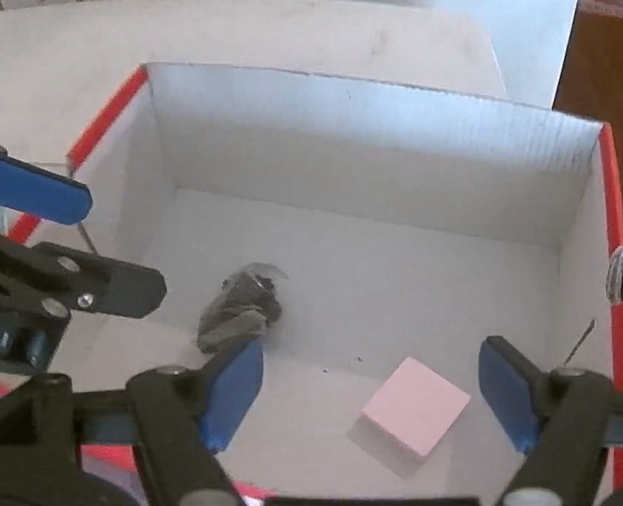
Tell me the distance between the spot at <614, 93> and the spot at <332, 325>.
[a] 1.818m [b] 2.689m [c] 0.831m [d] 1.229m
a

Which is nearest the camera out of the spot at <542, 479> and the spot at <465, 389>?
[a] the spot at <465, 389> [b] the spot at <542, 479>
b

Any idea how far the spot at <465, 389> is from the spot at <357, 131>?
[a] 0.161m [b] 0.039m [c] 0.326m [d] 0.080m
a

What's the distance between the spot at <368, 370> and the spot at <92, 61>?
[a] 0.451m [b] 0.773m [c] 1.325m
a

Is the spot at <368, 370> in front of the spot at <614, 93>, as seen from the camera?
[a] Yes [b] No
a

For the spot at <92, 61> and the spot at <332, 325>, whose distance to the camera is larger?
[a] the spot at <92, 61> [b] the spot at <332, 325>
a

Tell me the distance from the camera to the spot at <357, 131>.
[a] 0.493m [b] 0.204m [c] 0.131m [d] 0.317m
d

